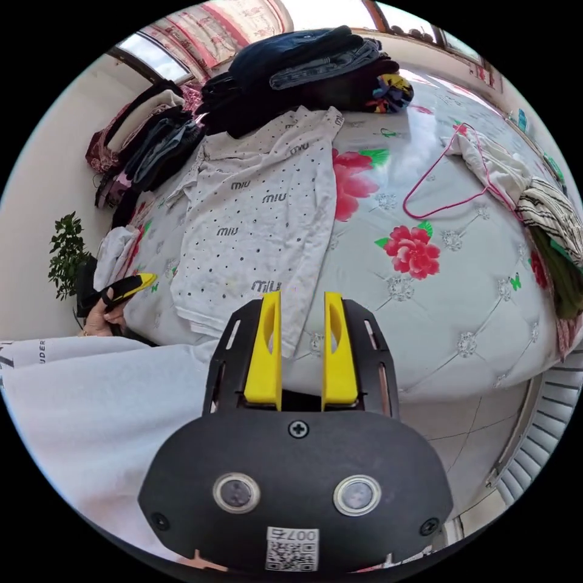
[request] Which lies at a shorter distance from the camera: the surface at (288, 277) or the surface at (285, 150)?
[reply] The surface at (288, 277).
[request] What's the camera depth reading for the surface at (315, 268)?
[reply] 26.6 centimeters.
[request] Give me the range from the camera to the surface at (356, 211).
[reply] 27.1 centimeters.
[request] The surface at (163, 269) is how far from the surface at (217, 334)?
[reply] 31.4 centimeters.
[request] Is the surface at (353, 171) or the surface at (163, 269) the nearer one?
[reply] The surface at (353, 171).
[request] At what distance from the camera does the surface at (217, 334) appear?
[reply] 30.9 centimeters.
